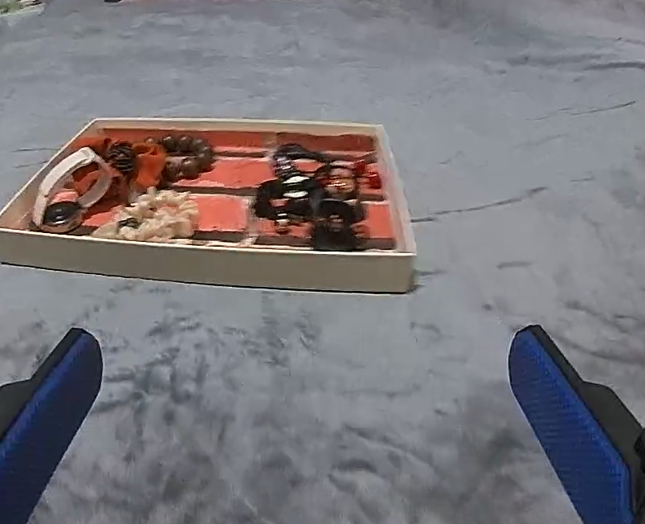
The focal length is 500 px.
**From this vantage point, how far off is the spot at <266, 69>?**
0.775 meters

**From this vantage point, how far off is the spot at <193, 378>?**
0.285 meters

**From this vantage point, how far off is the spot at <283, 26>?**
1.045 meters

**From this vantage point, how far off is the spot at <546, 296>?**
0.351 meters

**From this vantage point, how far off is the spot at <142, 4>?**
1.319 meters

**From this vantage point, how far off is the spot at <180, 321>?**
0.323 meters

